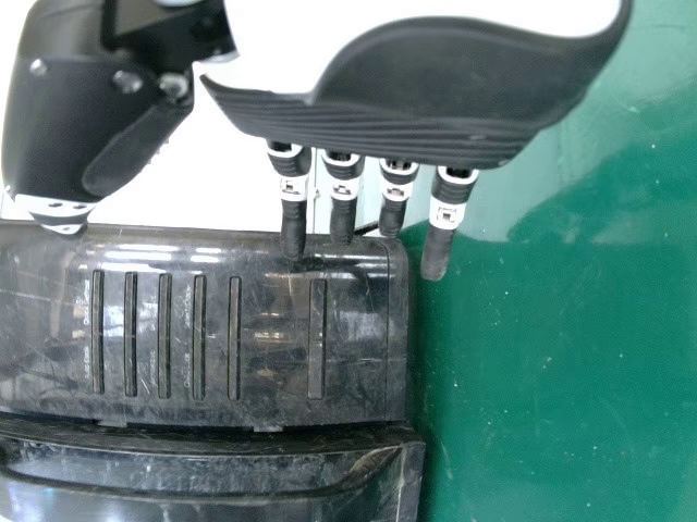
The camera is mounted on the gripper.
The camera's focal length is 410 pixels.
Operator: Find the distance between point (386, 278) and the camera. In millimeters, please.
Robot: 200 mm.
